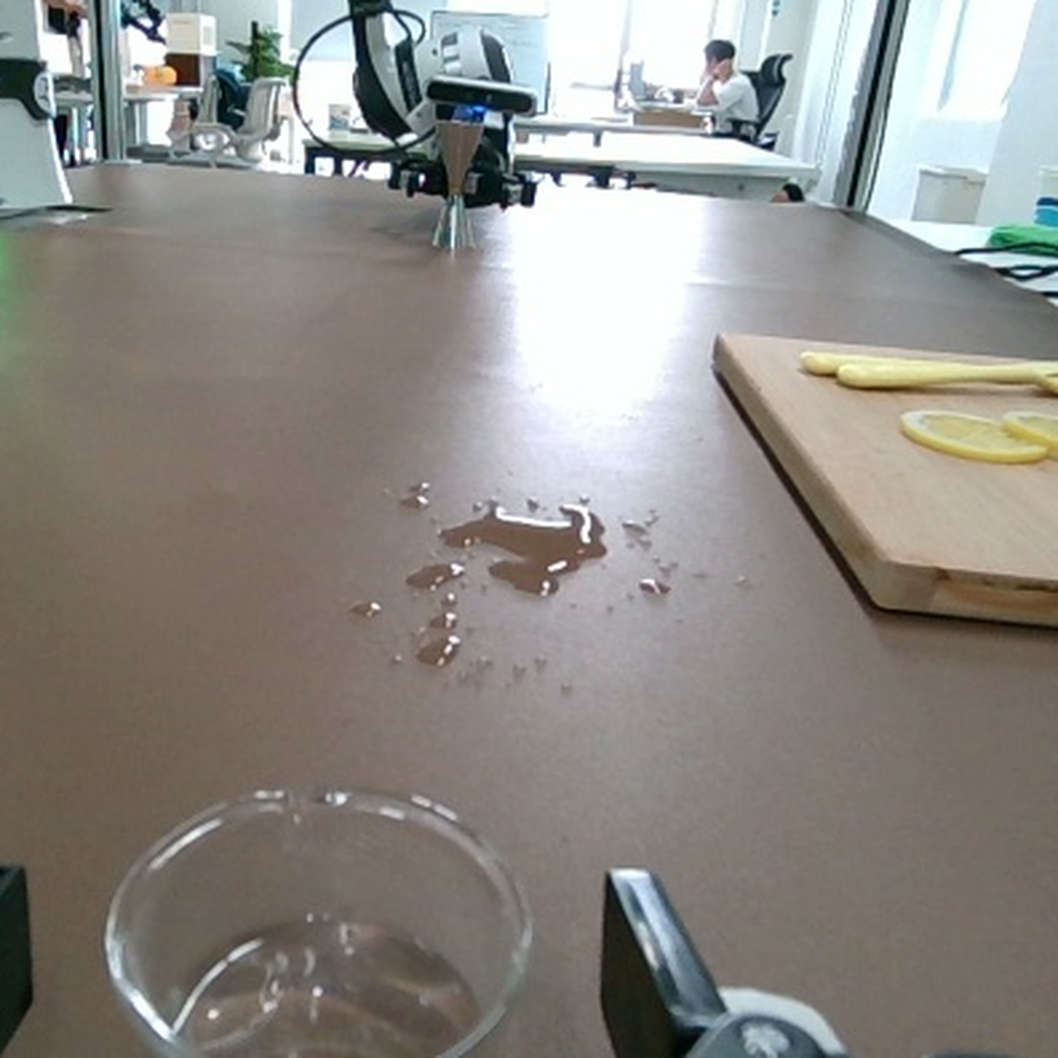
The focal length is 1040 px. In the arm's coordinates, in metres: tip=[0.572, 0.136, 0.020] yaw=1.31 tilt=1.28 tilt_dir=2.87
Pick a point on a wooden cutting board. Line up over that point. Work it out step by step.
Wooden cutting board: pixel (936, 530)
Where the gripper would land: (325, 1025)
Offset right in the picture ≈ 0.195 m
Offset up in the picture ≈ 0.188 m
Picture right, in the arm's axes = (cos(yaw), sin(yaw)) = (cos(1.31), sin(1.31)) = (0.258, 0.966)
Picture up, in the arm's axes = (-sin(yaw), cos(yaw)) = (-0.966, 0.258)
Move = offset right × picture right + offset up × picture up = 0.195 × (0.258, 0.966) + 0.188 × (-0.966, 0.258) = (-0.131, 0.237) m
Target = tip + move = (0.572, 0.136) + (-0.131, 0.237) = (0.441, 0.373) m
Length of the move = √((-0.131)² + 0.237²) = 0.271 m
Lined up already (within 0.02 m)? 0.271 ≥ 0.02, so no
